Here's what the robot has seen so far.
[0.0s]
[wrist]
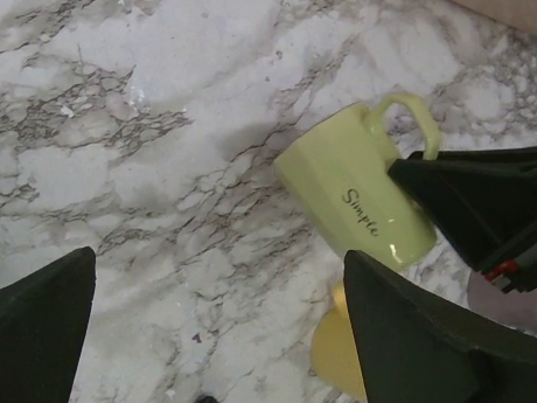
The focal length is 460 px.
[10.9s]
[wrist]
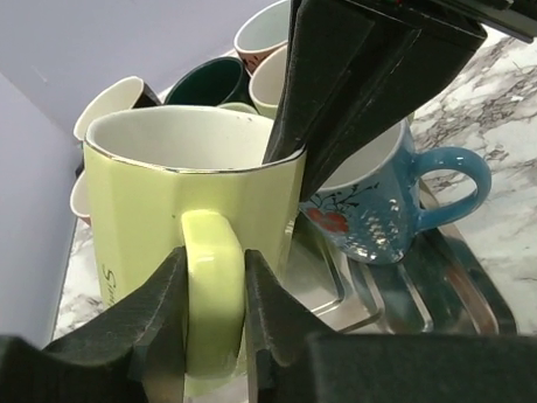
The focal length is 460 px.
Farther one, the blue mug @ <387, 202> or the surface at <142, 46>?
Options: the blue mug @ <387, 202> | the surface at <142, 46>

the surface at <142, 46>

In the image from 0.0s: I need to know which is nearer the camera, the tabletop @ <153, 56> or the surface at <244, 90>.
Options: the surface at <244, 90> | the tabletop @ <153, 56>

the tabletop @ <153, 56>

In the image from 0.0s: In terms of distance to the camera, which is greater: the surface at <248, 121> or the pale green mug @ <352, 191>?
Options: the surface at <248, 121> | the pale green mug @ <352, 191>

the surface at <248, 121>

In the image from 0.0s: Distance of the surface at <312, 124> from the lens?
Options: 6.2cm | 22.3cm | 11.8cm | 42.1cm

42.1cm

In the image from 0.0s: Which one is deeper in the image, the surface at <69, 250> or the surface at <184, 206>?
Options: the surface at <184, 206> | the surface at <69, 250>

the surface at <184, 206>

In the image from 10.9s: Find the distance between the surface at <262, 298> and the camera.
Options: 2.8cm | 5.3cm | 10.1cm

10.1cm

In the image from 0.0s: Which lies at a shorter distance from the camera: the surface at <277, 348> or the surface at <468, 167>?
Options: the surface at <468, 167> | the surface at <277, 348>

the surface at <468, 167>

